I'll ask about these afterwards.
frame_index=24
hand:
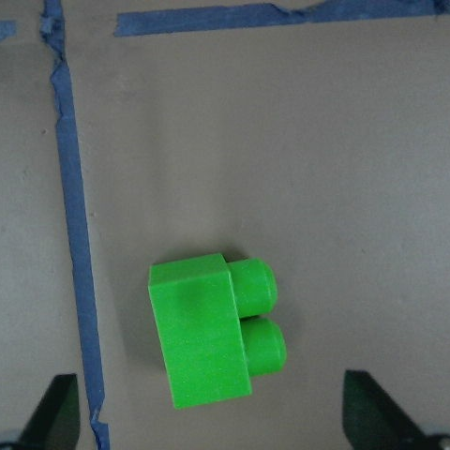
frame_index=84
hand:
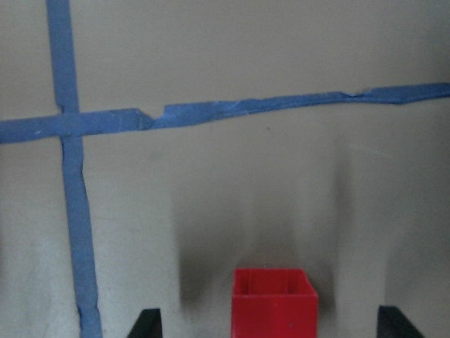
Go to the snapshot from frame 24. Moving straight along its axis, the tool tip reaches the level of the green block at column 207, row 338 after 37mm.
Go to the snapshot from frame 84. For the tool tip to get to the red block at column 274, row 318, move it 0mm right, 14mm up and 30mm back.
